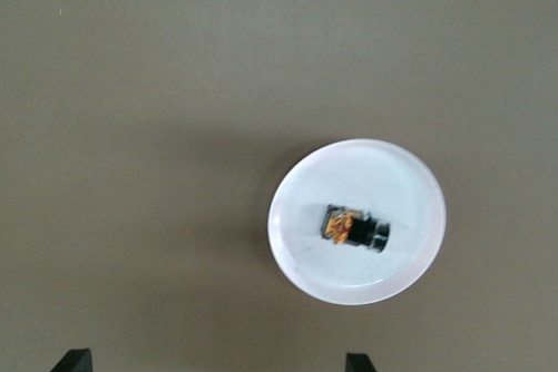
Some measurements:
The white plate at (x=375, y=177): how wide?

approx. 185 millimetres

